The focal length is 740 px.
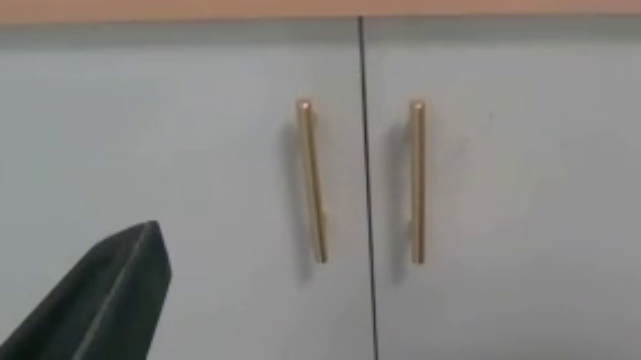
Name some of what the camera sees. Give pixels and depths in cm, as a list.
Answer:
- cabinet doors [369, 246]: 60.2 cm

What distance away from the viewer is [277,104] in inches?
21.08

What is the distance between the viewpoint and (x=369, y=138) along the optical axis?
1.788ft

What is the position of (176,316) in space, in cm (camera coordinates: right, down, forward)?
(-13.1, 12.5, 66.0)

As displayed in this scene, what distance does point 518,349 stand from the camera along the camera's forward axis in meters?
0.653

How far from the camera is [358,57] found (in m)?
0.509

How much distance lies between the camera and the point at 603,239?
574 millimetres

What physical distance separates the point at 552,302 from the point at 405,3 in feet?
0.984

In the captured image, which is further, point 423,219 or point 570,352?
point 570,352

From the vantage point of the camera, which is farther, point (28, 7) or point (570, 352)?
point (570, 352)

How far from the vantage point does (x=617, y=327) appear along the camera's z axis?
62.7 cm

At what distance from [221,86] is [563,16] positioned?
23.9 centimetres

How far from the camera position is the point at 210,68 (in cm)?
52.5

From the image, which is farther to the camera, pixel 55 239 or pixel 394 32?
pixel 55 239

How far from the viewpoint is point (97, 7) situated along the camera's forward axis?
19.64 inches

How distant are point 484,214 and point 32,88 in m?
0.350

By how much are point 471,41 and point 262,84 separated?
0.148 m

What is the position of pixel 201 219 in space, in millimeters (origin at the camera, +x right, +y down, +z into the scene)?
(-97, 34, 599)
